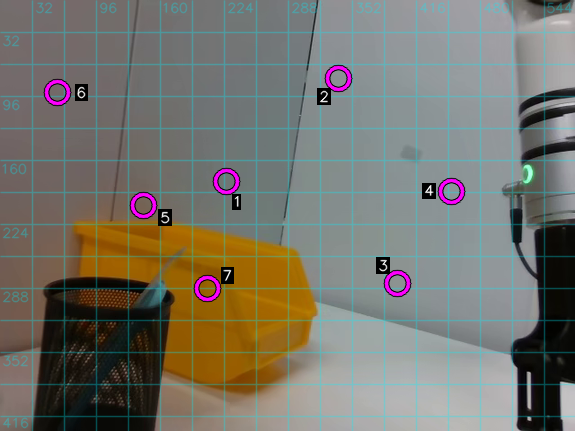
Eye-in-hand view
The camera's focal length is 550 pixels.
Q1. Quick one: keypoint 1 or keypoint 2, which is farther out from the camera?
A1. keypoint 2

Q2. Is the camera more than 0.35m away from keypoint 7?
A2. yes

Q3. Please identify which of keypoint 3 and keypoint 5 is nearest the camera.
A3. keypoint 5

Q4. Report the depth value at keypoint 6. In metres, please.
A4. 0.495m

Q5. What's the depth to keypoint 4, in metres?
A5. 0.806m

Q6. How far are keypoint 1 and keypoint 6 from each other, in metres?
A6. 0.288m

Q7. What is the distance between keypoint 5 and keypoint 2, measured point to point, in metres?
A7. 0.414m

